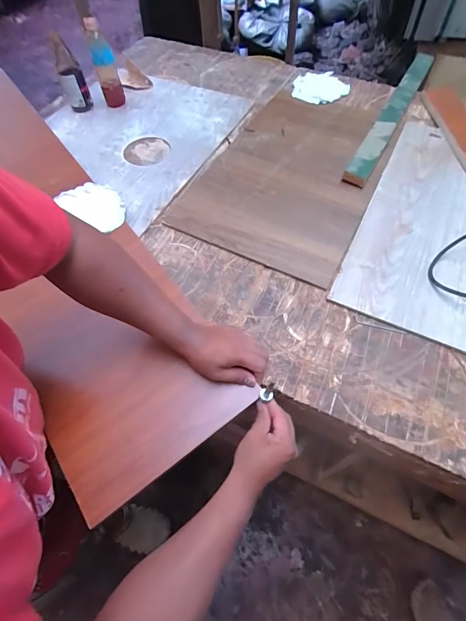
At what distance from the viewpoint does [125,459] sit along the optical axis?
0.463 metres

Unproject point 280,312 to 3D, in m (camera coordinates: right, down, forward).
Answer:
(0.084, 0.003, 0.596)

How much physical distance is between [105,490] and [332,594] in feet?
3.312

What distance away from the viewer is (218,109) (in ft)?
2.935

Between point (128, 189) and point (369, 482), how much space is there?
0.996 m

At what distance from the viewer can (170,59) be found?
106.1 centimetres

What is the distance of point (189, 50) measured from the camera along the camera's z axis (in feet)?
3.540

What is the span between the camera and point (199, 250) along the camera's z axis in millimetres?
673

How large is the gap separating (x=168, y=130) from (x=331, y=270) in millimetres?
573

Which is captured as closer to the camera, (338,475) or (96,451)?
(96,451)

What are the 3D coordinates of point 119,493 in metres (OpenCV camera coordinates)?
(-0.151, 0.242, 0.447)

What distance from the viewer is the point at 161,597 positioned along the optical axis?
369 mm

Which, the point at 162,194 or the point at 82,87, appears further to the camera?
the point at 82,87

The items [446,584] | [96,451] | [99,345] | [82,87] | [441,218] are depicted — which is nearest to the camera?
[96,451]

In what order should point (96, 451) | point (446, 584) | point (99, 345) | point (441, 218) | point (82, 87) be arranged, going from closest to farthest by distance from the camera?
1. point (96, 451)
2. point (99, 345)
3. point (441, 218)
4. point (82, 87)
5. point (446, 584)

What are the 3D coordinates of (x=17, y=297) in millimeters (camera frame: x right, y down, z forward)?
(-376, -23, 587)

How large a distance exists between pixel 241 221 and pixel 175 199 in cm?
16.6

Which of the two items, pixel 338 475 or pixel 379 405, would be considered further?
pixel 338 475

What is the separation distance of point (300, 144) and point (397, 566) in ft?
4.280

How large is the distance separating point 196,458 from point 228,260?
0.850 metres

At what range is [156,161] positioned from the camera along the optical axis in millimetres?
811

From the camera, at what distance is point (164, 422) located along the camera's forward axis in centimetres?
48.6

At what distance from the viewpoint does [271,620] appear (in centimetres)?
102.8
